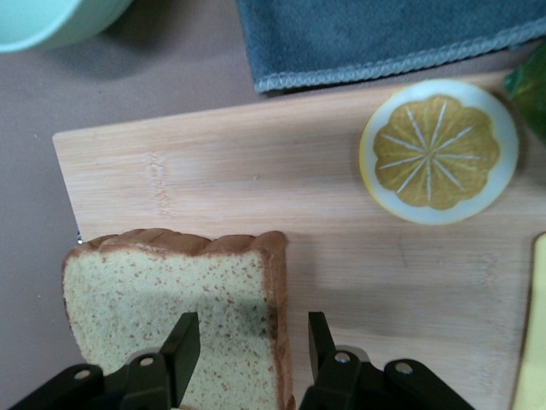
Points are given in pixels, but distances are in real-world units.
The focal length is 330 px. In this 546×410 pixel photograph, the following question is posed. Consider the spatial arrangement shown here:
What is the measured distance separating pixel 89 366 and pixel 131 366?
0.014 metres

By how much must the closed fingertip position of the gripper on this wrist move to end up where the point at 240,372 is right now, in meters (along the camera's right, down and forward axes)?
(-0.008, 0.032, 0.017)

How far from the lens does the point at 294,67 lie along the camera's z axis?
145mm

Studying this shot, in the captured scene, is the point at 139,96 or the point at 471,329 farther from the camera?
the point at 139,96

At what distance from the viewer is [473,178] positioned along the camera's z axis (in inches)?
5.15

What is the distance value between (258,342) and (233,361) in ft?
0.072

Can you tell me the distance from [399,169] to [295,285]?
0.079m

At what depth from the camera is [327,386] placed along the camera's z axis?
94 millimetres

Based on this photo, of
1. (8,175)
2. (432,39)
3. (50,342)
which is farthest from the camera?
(50,342)

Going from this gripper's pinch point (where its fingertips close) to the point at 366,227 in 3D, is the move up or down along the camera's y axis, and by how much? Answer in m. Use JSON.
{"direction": "up", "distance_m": 0.050}

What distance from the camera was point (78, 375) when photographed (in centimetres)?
10.3

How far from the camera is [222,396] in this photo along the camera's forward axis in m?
0.190

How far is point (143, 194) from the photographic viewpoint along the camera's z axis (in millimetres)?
186

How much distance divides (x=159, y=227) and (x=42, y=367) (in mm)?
206

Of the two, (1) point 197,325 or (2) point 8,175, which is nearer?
(1) point 197,325

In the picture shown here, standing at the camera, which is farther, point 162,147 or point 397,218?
point 162,147

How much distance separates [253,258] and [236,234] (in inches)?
0.94

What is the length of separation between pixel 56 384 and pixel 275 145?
0.393 ft

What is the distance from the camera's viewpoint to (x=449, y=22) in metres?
0.128

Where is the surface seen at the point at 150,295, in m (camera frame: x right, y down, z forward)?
(-0.069, 0.050, 0.183)

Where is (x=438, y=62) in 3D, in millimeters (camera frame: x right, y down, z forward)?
(66, -58, 133)

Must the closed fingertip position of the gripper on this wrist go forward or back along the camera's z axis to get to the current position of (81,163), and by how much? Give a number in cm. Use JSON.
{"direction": "forward", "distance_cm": 2.9}

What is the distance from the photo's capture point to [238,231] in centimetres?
17.5

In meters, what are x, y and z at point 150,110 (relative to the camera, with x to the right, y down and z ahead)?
(-0.069, -0.053, 0.182)

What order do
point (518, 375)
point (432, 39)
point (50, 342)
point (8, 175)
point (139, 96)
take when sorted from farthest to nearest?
1. point (50, 342)
2. point (8, 175)
3. point (139, 96)
4. point (518, 375)
5. point (432, 39)

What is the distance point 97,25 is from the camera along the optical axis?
14.1 centimetres

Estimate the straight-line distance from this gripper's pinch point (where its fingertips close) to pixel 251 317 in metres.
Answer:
0.005
